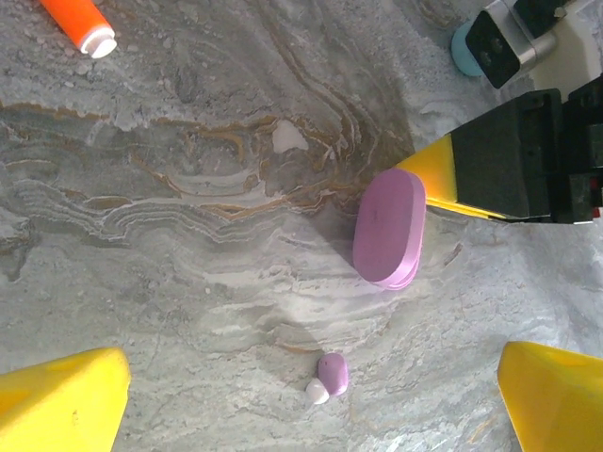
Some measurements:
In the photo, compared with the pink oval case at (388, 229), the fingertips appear lower.
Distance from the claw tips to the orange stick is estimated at 6 inches.
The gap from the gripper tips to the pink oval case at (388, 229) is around 4 inches.
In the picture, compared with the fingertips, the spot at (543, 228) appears higher.
